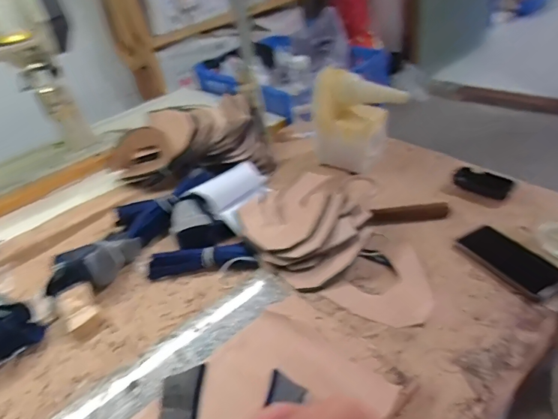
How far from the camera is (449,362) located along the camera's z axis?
1.744ft

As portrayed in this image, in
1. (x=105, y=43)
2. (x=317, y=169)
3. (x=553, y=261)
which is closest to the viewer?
(x=553, y=261)

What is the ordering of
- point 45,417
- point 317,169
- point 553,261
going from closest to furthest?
1. point 45,417
2. point 553,261
3. point 317,169

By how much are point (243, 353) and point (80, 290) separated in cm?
31.1

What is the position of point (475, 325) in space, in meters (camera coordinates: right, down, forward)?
(0.268, 0.158, 0.570)

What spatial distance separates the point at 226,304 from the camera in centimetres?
61.8

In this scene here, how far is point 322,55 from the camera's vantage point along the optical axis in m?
1.492

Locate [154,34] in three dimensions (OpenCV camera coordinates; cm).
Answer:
(-70.8, -99.3, 237.0)

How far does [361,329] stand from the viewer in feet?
1.929

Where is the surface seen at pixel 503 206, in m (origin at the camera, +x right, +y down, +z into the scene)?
(0.404, -0.006, 0.752)

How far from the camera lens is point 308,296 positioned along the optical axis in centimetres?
63.5

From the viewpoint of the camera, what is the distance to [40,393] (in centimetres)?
57.9

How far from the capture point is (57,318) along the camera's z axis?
667 millimetres

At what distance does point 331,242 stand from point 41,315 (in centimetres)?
48.5

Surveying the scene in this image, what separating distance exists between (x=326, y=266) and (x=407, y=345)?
17.6 cm

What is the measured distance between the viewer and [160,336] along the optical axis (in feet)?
2.032

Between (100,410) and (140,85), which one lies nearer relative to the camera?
(100,410)

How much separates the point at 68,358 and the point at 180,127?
51.7 cm

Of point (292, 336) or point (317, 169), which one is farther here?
point (317, 169)

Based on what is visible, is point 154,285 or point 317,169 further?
point 317,169

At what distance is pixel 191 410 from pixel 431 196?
1.931ft

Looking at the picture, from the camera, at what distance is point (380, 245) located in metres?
0.706

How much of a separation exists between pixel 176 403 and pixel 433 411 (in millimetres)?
305
